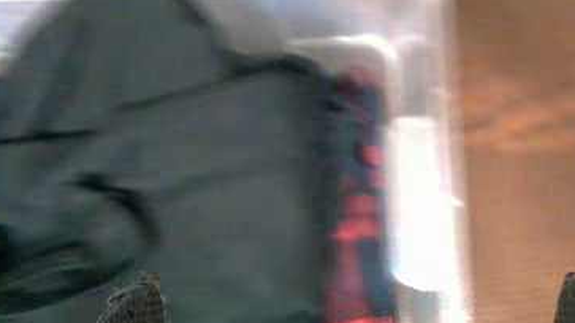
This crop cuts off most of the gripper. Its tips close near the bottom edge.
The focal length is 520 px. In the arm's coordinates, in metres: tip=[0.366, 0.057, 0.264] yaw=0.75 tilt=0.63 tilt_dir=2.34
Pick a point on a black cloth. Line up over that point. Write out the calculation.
Black cloth: at (125, 160)
Going straight down, the gripper lands at: (364, 255)
Error right in the image ~ -0.118 m
Error up in the image ~ 0.049 m
Image right, in the arm's axes = (cos(yaw), sin(yaw)) = (cos(0.75), sin(0.75)) = (0.732, 0.682)
Image up, in the arm's axes = (-sin(yaw), cos(yaw)) = (-0.682, 0.732)
Move = error right * image right + error up * image up = -0.118 * (0.732, 0.682) + 0.049 * (-0.682, 0.732) = (-0.120, -0.045) m
New position = tip + move = (0.366, 0.057) + (-0.120, -0.045) = (0.246, 0.012) m
Distance to move = sqrt((-0.120)**2 + (-0.045)**2) = 0.128 m
Lined up already (within 0.02 m)? 0.128 >= 0.02, so no
